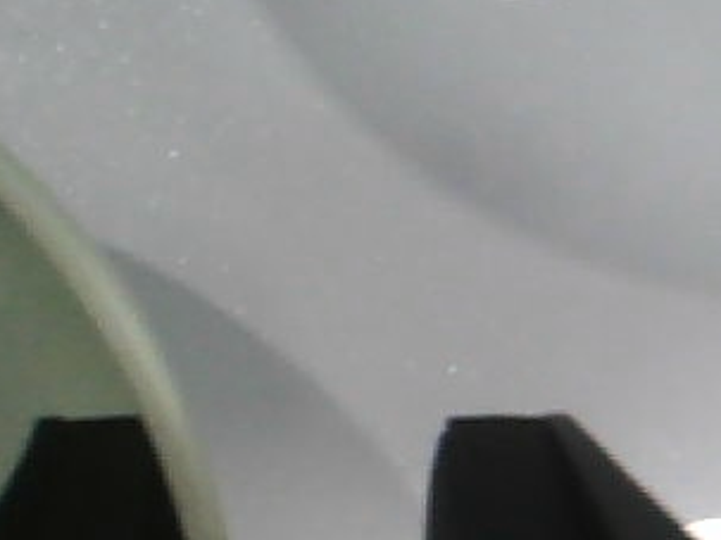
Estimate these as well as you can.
Work out how far the spot at pixel (232, 341) is from the camera's viewpoint. Answer in cm.
Around 15.8 centimeters.

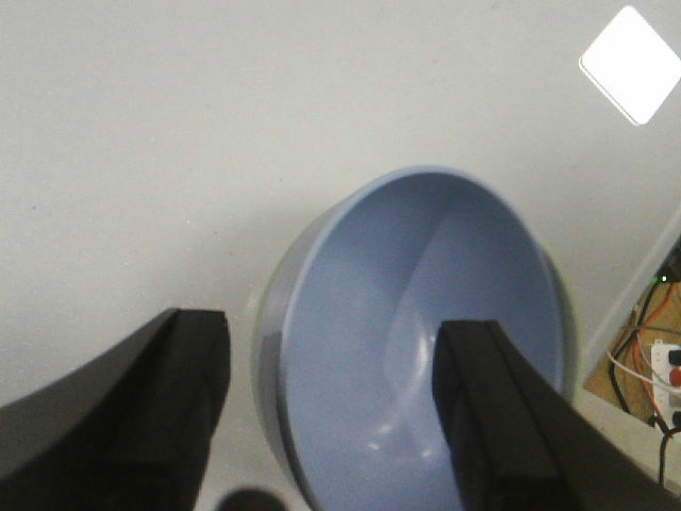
Work out how far the spot at pixel (235, 448) is from the camera's viewpoint. Answer in cm.
Around 23.4 centimeters.

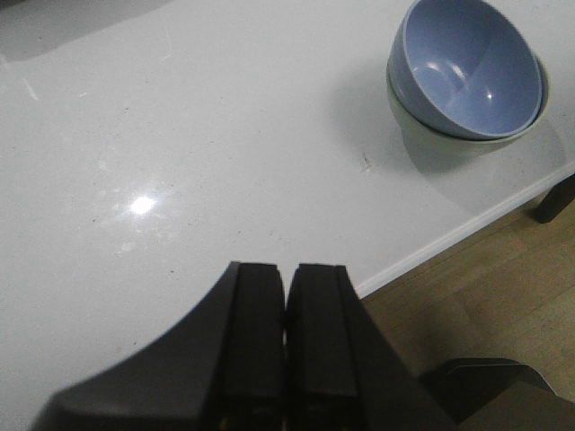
Work out how far the spot at pixel (529, 154) is from the camera's viewpoint. Answer in cm.
Around 40.2 centimeters.

